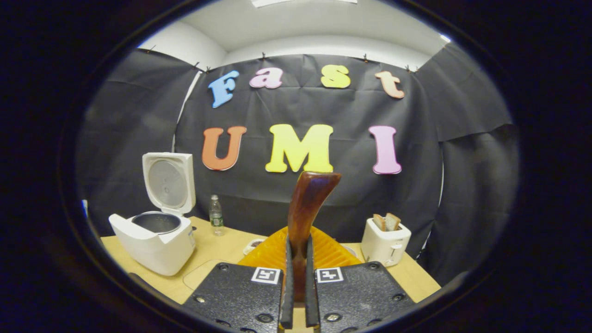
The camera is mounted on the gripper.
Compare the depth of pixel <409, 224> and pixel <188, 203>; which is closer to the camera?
Pixel <188, 203>
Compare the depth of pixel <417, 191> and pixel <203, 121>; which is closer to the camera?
Pixel <417, 191>
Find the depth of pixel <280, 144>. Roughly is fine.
783 millimetres
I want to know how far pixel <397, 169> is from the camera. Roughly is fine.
681 millimetres
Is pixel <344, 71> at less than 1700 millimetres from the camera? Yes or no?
Yes
